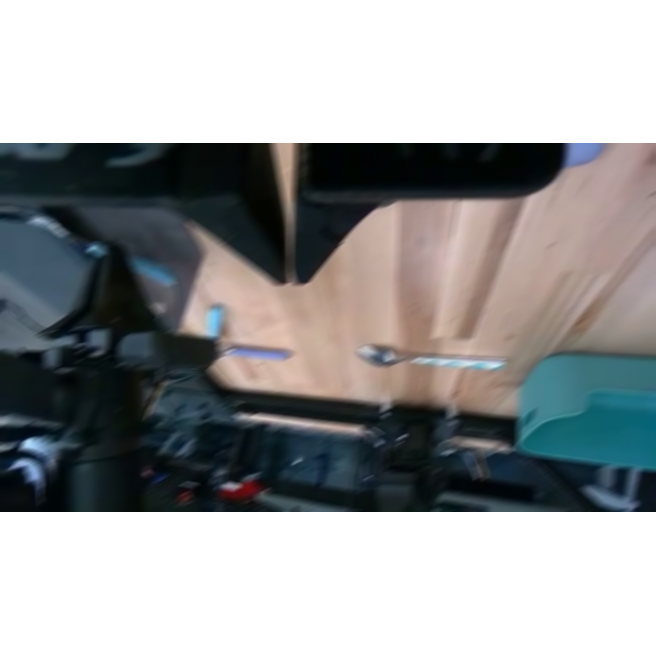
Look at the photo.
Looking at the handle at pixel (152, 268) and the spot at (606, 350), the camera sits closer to the handle at pixel (152, 268).
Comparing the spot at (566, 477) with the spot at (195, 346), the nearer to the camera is the spot at (195, 346).
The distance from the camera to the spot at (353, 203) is 6 cm.
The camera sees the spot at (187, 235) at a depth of 31 cm.
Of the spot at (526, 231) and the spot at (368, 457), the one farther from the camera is the spot at (368, 457).
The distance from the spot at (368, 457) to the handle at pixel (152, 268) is 364 cm.
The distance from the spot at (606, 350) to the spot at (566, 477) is 24 cm.
